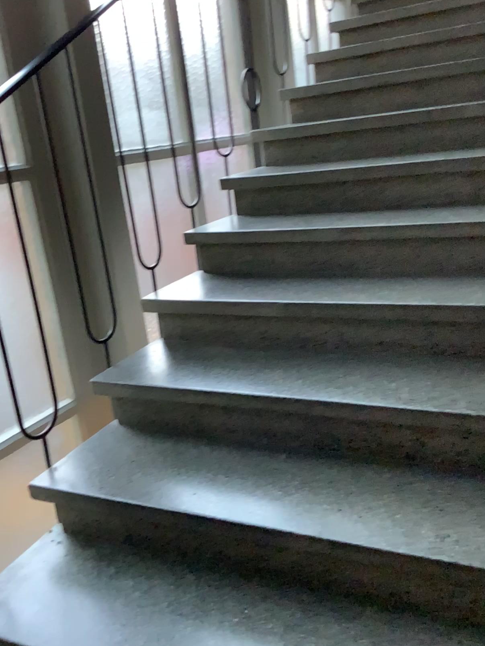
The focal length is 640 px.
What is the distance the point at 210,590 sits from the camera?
1420 mm

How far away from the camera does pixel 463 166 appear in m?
2.16

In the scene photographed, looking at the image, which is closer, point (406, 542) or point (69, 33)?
point (406, 542)

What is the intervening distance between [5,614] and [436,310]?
127 centimetres

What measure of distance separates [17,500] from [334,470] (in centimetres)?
119

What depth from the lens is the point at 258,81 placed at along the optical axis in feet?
9.16

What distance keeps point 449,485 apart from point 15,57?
72.5 inches

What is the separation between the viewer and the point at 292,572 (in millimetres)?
1420

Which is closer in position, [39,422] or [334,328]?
[334,328]

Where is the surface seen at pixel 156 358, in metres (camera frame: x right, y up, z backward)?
(-0.27, -0.11, -1.97)

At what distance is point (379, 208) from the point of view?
7.04 feet

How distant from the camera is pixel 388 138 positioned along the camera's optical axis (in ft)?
8.27

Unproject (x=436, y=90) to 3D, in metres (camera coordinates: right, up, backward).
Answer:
(0.81, 0.97, -2.63)

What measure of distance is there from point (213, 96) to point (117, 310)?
0.93 m

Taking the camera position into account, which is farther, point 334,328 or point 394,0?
point 394,0

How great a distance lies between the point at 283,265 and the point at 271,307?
0.36 m

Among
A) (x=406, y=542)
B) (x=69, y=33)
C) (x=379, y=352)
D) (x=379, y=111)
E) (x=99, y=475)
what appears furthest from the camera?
(x=379, y=111)

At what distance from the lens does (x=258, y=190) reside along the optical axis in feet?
8.04

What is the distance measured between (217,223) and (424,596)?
1621 mm

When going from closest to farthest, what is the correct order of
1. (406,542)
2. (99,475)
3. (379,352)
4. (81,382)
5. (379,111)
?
(406,542), (99,475), (379,352), (81,382), (379,111)

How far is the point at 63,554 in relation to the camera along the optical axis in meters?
1.60

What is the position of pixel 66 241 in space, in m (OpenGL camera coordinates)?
(-0.65, 0.30, -2.34)

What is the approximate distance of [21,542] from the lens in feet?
6.90
